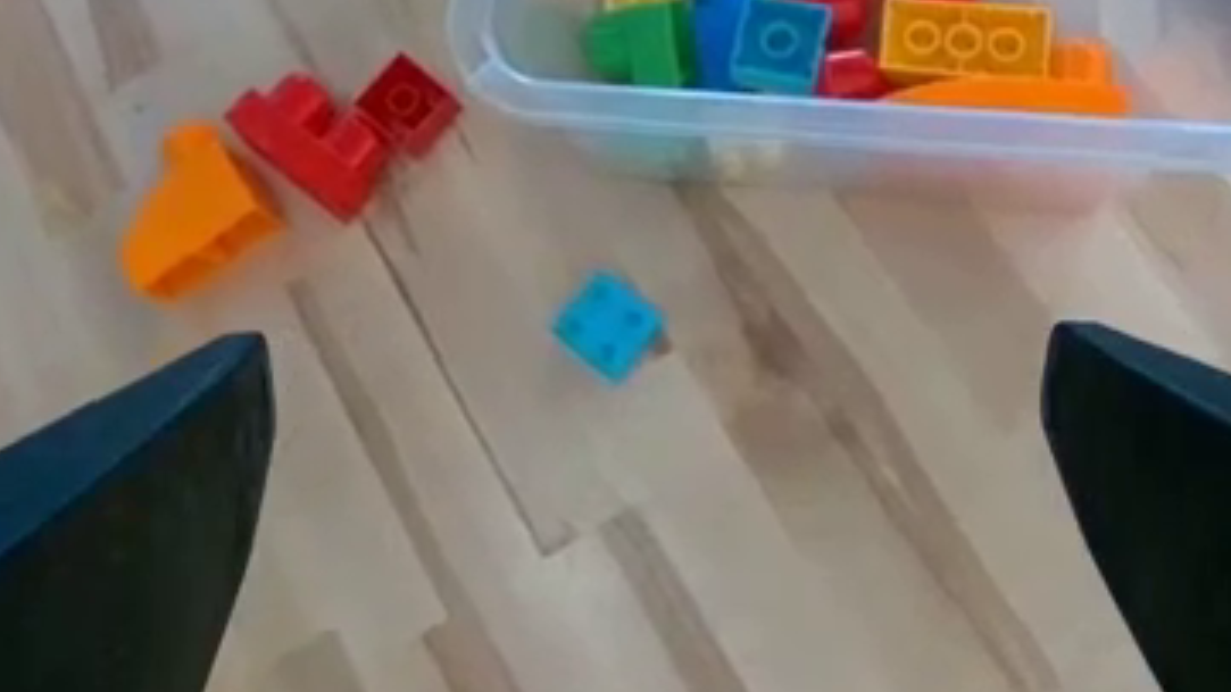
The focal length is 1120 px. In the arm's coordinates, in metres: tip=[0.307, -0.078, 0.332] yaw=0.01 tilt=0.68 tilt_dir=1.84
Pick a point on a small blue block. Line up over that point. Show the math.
Small blue block: at (605, 325)
Spot straight below the gripper: (785, 504)
Error right in the image ≈ -0.065 m
Error up in the image ≈ 0.068 m
Image right, in the arm's axes = (cos(yaw), sin(yaw)) = (cos(0.01), sin(0.01)) = (1.000, 0.010)
Image up, in the arm's axes = (-sin(yaw), cos(yaw)) = (-0.010, 1.000)
Move = error right * image right + error up * image up = -0.065 * (1.000, 0.010) + 0.068 * (-0.010, 1.000) = (-0.066, 0.067) m
Goal = tip + move = (0.307, -0.078) + (-0.066, 0.067) = (0.241, -0.011) m
Distance to move = sqrt((-0.066)^2 + 0.067^2) = 0.094 m
Lined up before the move (within 0.02 m)? 0.094 >= 0.02, so no
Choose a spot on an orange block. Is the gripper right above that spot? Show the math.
Orange block: at (192, 209)
Spot straight below the gripper: (785, 504)
Error right in the image ≈ -0.238 m
Error up in the image ≈ 0.118 m
Image right, in the arm's axes = (cos(yaw), sin(yaw)) = (cos(0.01), sin(0.01)) = (1.000, 0.010)
Image up, in the arm's axes = (-sin(yaw), cos(yaw)) = (-0.010, 1.000)
Move = error right * image right + error up * image up = -0.238 * (1.000, 0.010) + 0.118 * (-0.010, 1.000) = (-0.239, 0.116) m
Goal = tip + move = (0.307, -0.078) + (-0.239, 0.116) = (0.068, 0.038) m
Distance to move = sqrt((-0.239)^2 + 0.116^2) = 0.266 m
Lined up (within 0.02 m)? 0.266 >= 0.02, so no
